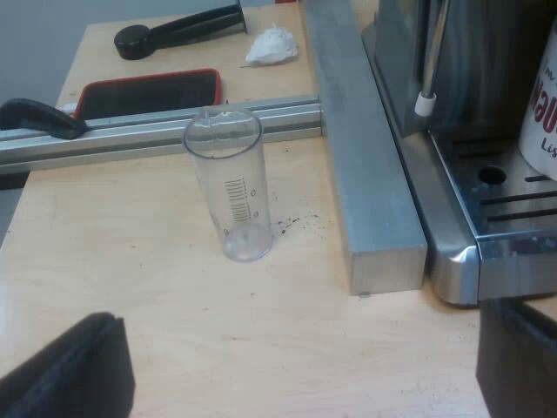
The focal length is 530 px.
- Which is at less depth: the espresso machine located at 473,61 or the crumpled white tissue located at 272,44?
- The espresso machine
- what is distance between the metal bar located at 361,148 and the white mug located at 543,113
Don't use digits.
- Five inches
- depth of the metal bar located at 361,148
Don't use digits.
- Sixteen inches
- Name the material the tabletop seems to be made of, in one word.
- Wood
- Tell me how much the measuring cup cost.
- I can't tell the measuring cup's price from a photo.
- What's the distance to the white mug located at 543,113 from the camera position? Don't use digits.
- Fourteen inches
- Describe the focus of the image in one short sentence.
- The objects on the table are mostly in focus, while the dark gripper fingers at the bottom look blurry.
